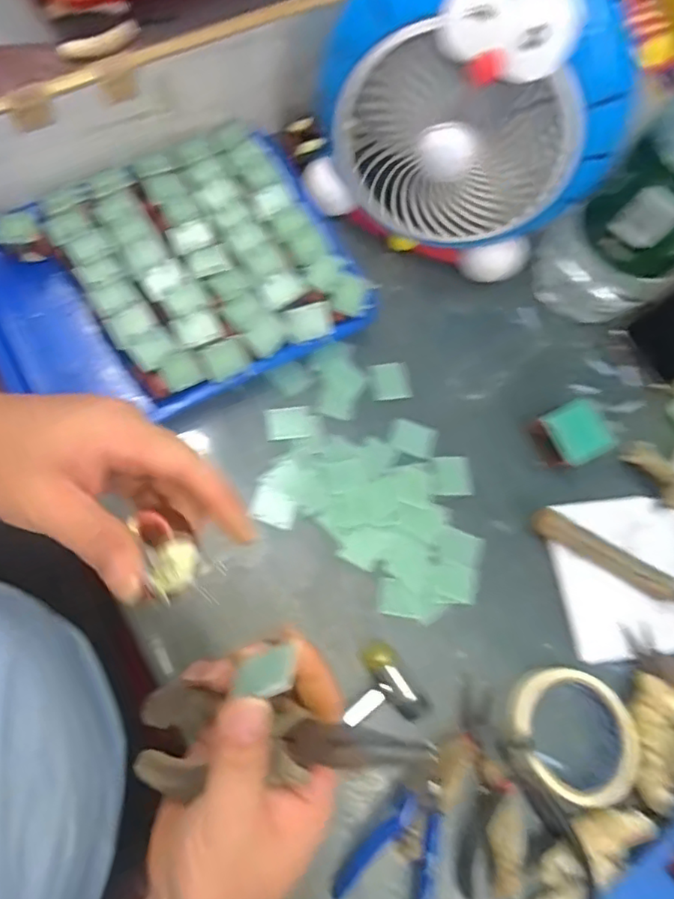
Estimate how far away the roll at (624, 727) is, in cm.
45.8
